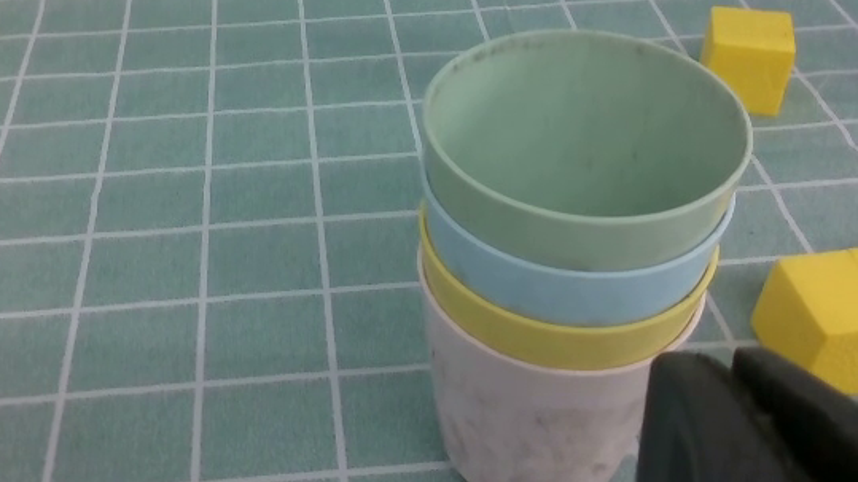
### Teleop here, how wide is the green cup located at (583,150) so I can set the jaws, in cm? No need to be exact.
Somewhere near 8 centimetres.

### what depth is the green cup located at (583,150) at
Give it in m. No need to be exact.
Close to 0.30 metres.

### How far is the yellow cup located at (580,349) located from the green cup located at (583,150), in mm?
Best guess: 71 millimetres.

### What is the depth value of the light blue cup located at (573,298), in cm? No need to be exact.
24 centimetres.

